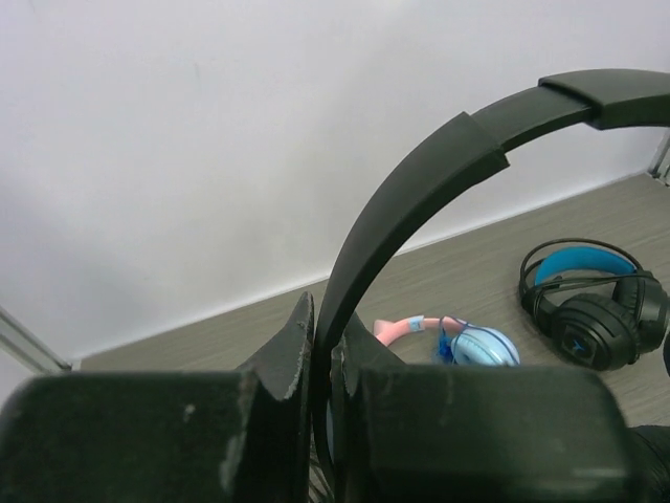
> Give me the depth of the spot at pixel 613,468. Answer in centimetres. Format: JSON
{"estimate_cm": 3.0}
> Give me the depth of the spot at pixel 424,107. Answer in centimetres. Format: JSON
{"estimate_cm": 58.8}
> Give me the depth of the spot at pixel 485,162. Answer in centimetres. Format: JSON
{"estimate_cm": 7.1}
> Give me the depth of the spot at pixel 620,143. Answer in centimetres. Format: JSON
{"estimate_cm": 75.7}
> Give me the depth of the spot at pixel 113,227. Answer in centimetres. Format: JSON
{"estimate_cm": 56.1}
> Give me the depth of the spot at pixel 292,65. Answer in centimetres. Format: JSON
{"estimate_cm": 49.7}
